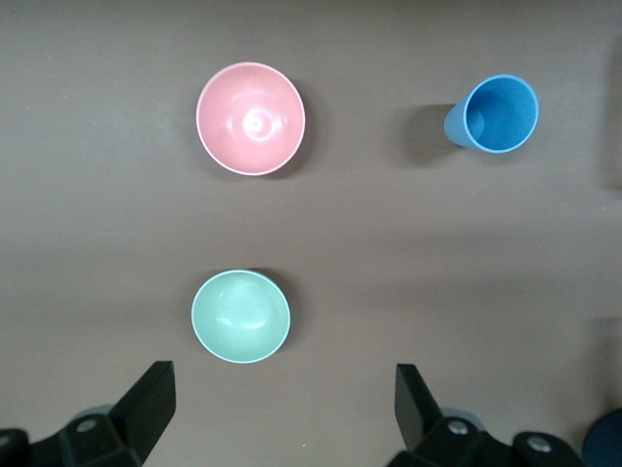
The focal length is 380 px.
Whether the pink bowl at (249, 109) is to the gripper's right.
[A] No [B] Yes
[A] No
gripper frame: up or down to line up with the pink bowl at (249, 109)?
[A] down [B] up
[B] up
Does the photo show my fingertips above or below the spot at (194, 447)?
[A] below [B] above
[B] above
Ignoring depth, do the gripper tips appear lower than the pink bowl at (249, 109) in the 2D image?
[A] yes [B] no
[A] yes
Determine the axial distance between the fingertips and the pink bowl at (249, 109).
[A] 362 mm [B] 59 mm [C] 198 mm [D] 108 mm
[A] 362 mm
